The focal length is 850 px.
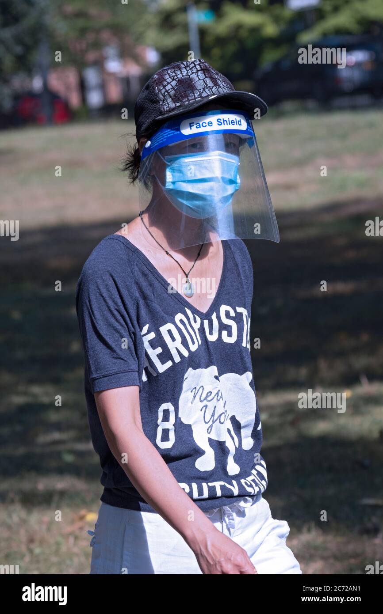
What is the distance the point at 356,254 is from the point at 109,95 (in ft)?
168

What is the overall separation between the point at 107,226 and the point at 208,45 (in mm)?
29164

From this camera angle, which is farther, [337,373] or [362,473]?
[337,373]

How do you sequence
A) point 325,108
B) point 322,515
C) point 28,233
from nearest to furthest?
point 322,515 → point 28,233 → point 325,108

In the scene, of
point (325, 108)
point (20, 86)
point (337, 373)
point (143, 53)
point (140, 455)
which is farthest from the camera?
point (143, 53)

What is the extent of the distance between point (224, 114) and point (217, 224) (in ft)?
0.99

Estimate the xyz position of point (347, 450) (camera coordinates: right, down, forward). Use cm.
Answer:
(101, 93, 551)

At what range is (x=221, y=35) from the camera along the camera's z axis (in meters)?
41.5

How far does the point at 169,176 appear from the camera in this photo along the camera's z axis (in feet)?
7.66

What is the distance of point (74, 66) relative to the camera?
49.2 meters

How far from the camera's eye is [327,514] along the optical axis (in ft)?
15.1

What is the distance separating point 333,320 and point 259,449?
642 centimetres

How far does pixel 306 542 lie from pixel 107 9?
48.0 metres

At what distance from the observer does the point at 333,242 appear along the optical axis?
12.9 metres

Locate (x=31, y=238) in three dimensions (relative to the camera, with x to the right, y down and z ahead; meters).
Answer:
(-2.97, -1.27, 15.84)

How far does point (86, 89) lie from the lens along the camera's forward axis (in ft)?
184

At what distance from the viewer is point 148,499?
2.06 m

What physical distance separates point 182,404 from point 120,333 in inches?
10.6

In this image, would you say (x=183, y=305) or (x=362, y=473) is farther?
(x=362, y=473)

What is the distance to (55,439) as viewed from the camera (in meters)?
6.13

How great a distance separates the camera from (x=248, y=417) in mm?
2434

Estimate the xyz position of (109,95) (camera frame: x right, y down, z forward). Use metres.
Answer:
(-5.86, -15.07, 60.53)

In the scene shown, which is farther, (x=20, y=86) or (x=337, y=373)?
(x=20, y=86)
